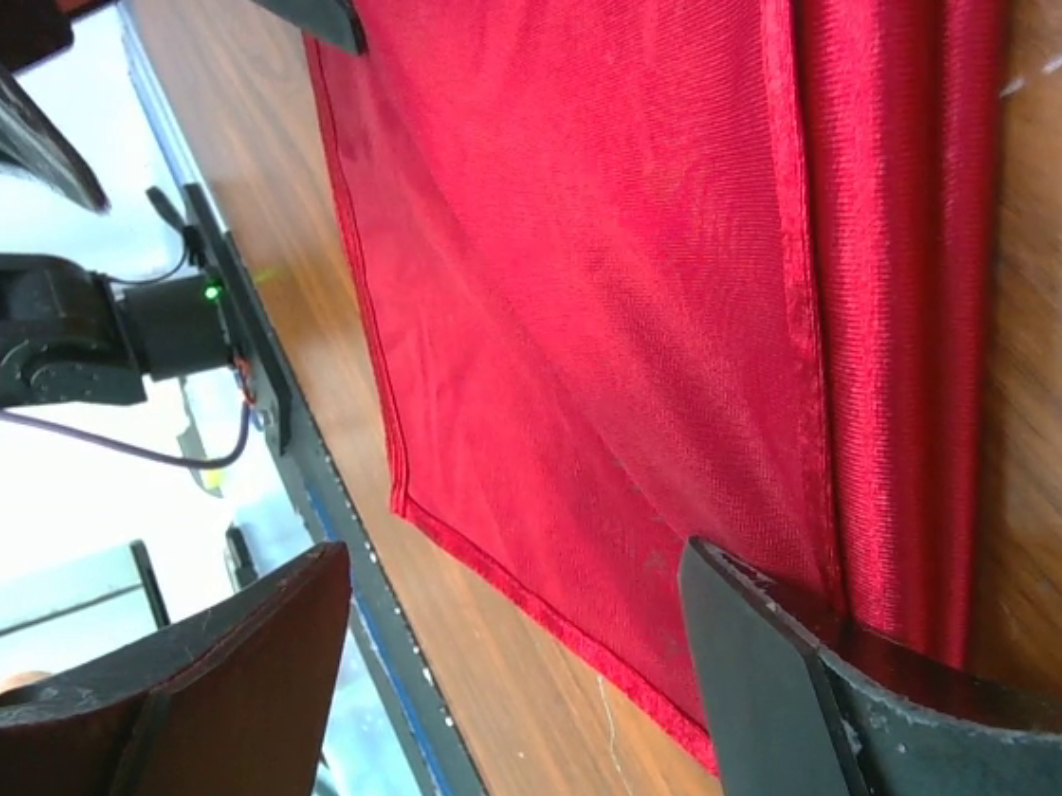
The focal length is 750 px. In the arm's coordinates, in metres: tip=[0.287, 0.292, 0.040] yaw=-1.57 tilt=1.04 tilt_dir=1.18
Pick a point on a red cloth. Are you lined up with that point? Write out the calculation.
Red cloth: at (668, 313)
Spot straight below the gripper: (638, 508)
Error right in the image ≈ 0.007 m
Error up in the image ≈ 0.048 m
Image right, in the arm's axes = (cos(yaw), sin(yaw)) = (cos(-1.57), sin(-1.57)) = (0.001, -1.000)
Image up, in the arm's axes = (-sin(yaw), cos(yaw)) = (1.000, 0.001)
Move = error right × image right + error up × image up = 0.007 × (0.001, -1.000) + 0.048 × (1.000, 0.001) = (0.048, -0.007) m
New position = tip + move = (0.287, 0.292) + (0.048, -0.007) = (0.335, 0.285) m
Length of the move = √(0.048² + (-0.007)²) = 0.049 m
Lined up (within 0.02 m)? 0.049 ≥ 0.02, so no
